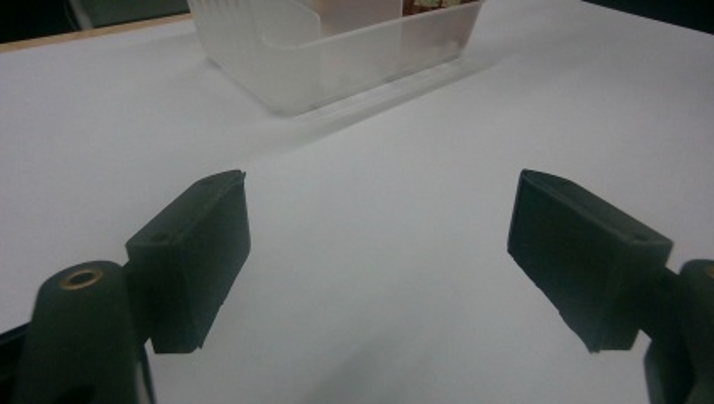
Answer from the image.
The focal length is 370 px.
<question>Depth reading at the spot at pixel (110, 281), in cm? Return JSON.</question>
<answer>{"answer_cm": 6.7}</answer>
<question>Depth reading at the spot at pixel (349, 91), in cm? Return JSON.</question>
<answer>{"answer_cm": 28.6}</answer>
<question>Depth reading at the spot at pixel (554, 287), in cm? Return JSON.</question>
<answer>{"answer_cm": 8.5}</answer>
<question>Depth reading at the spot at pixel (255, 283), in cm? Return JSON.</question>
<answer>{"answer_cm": 16.5}</answer>
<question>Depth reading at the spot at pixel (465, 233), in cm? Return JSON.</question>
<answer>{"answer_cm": 19.9}</answer>
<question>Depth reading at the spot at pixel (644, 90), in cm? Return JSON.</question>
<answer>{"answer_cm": 34.7}</answer>
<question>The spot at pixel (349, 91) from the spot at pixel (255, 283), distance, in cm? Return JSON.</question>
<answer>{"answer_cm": 17.7}</answer>
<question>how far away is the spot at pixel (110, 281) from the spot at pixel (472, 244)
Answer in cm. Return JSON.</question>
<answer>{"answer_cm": 16.6}</answer>
